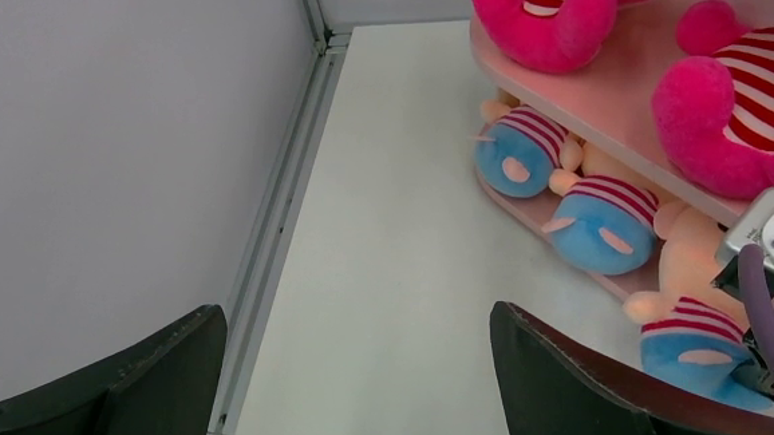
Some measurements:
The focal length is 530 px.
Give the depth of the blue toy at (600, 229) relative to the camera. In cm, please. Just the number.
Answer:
43.8
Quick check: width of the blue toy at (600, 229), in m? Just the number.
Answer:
0.083
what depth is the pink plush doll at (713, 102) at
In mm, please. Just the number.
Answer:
275
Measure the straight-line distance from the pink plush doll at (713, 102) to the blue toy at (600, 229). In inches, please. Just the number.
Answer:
6.9
